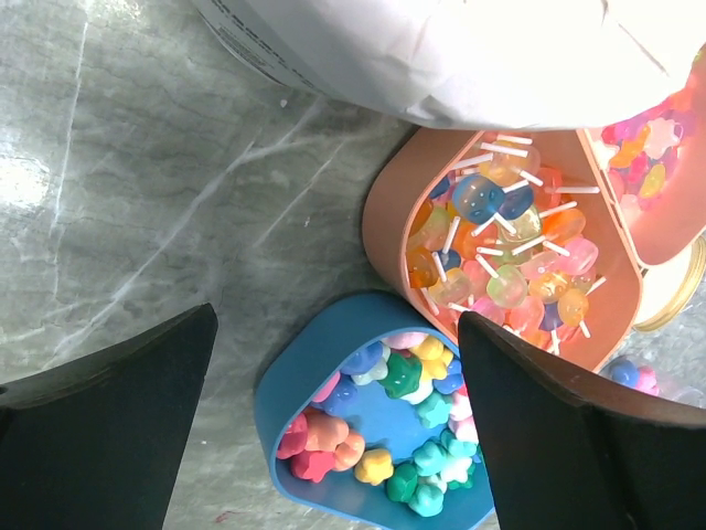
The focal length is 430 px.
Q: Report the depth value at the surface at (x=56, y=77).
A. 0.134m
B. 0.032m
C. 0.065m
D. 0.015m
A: A.
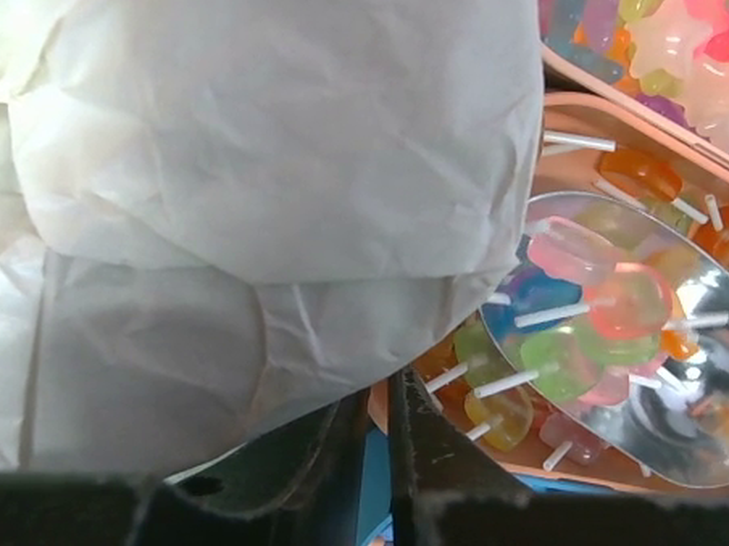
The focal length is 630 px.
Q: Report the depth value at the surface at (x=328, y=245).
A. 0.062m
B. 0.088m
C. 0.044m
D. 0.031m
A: A.
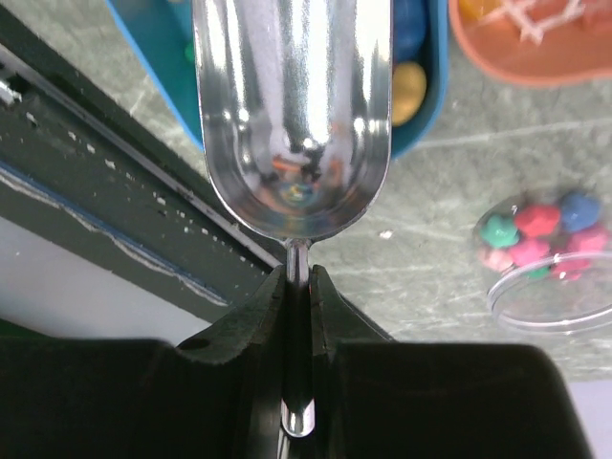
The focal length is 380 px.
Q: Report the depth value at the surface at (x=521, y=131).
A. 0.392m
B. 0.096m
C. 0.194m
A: C.
